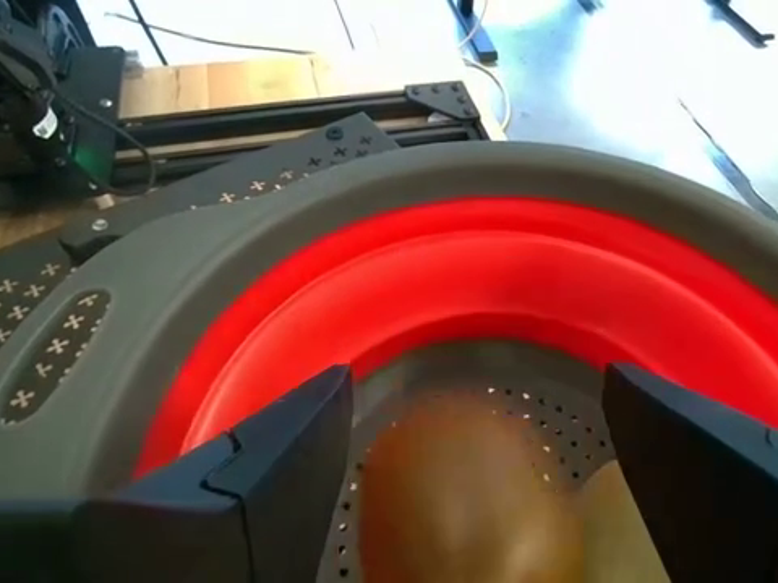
Q1. What move do the gripper fingers need, in their own frame, to reach the brown fruit at 469,520?
A1. 0.2 inches to the left, 1.3 inches down, 0.2 inches back.

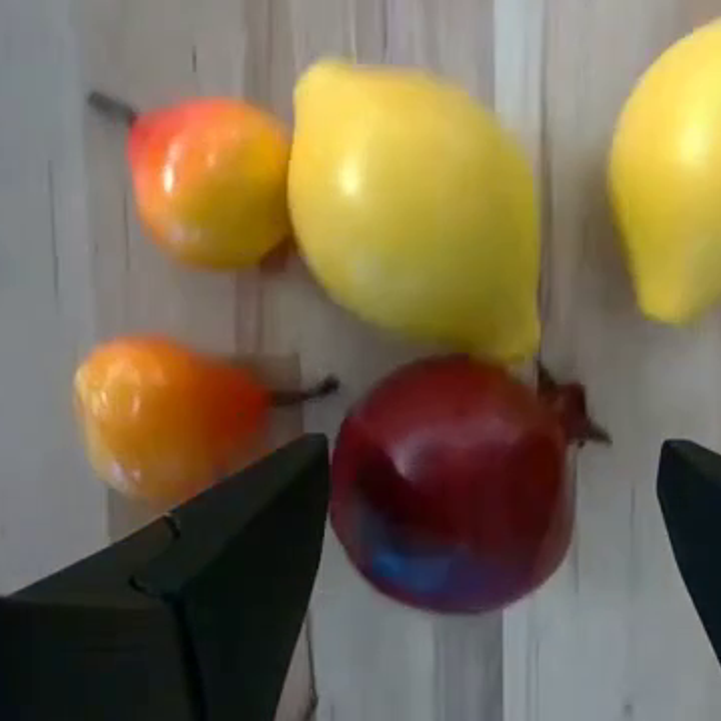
Q2. What move do the gripper fingers need, in their own frame, to reach the dark red pomegranate?
A2. 0.3 inches to the left, 0.0 inches down, 0.2 inches back.

